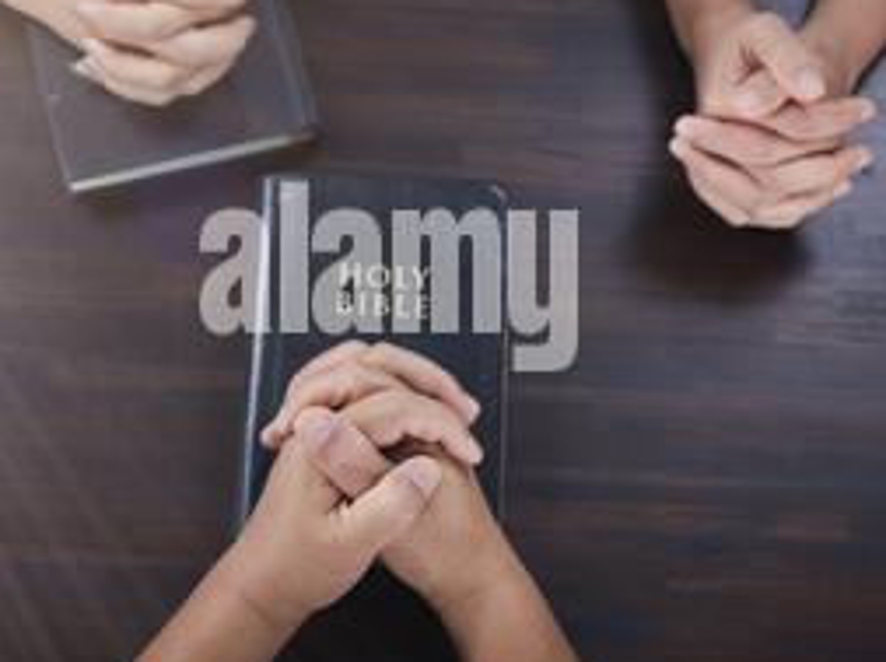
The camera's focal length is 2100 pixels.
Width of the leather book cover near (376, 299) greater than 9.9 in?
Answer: No.
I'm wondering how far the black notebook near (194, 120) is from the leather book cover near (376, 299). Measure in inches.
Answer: 6.3
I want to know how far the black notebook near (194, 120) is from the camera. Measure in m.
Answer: 1.268
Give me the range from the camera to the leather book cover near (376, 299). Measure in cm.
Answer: 123.1
